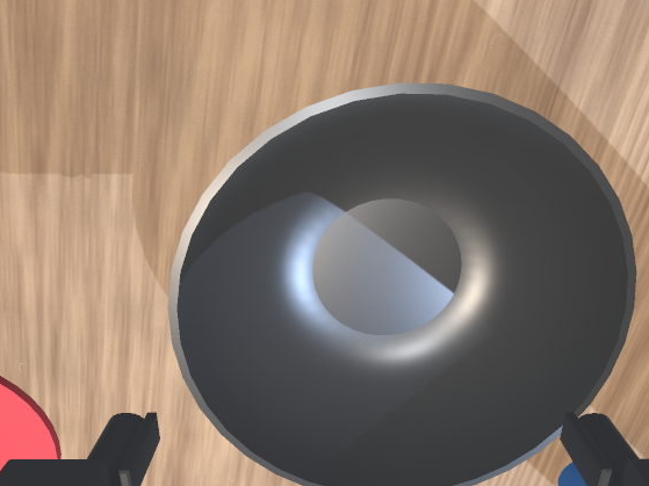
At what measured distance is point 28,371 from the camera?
0.24 meters

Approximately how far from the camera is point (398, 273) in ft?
0.72

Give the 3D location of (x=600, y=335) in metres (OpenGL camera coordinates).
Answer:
(0.104, -0.035, -0.187)

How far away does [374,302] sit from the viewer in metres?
0.23

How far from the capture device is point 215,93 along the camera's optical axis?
197mm

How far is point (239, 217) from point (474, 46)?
0.362ft

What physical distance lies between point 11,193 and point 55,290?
0.04 m

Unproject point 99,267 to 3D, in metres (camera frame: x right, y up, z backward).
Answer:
(-0.098, -0.011, -0.223)

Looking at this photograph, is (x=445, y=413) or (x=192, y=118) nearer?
(x=192, y=118)

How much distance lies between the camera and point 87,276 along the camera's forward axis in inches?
8.82

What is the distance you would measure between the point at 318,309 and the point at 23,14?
160 millimetres

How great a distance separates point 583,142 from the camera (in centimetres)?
20.6

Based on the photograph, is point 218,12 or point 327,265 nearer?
point 218,12

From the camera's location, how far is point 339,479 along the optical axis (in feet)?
0.68

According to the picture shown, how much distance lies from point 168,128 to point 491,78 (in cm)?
12.8

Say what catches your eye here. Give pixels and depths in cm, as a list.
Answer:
- bowl (402, 291): 22.4 cm

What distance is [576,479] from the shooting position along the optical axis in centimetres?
25.8
